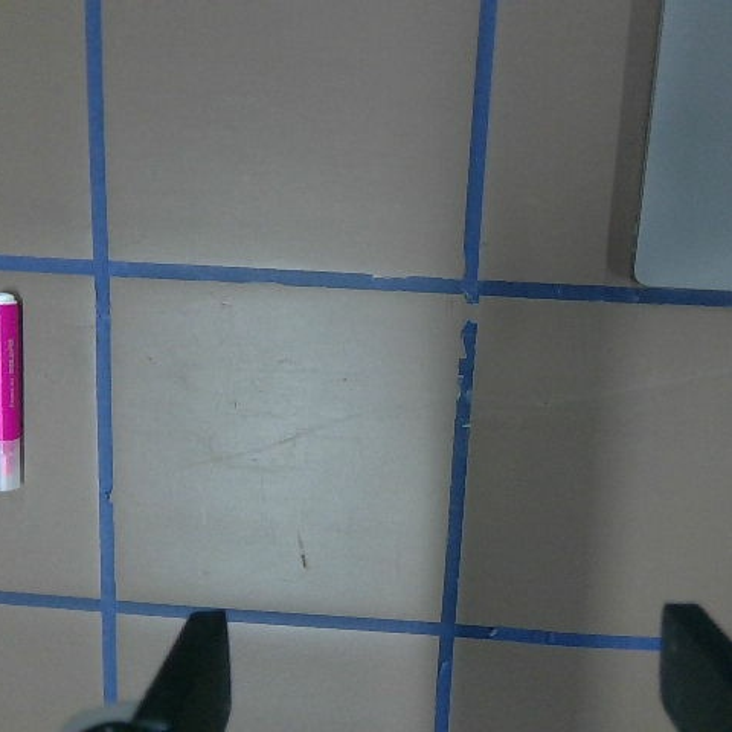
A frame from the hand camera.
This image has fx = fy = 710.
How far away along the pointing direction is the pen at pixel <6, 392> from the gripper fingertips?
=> 31.3 centimeters.
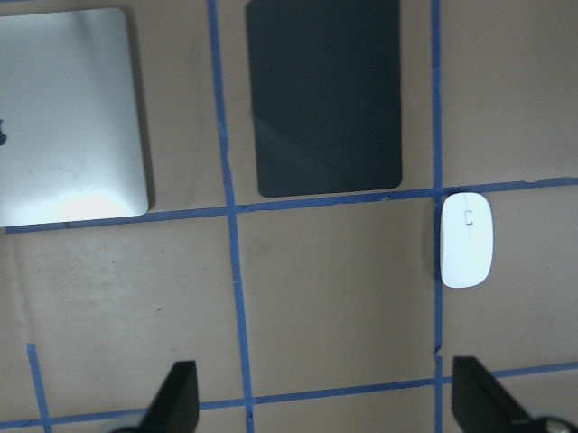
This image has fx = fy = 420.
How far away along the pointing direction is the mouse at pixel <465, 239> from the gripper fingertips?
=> 33.0 centimeters.
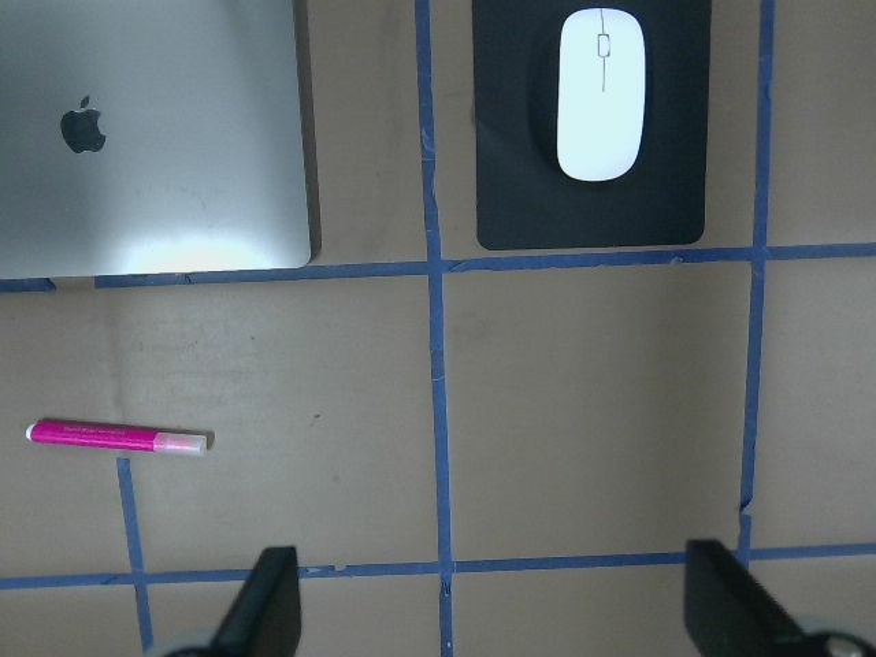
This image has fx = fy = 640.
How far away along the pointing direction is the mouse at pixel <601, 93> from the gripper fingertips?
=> 28.9 centimeters.
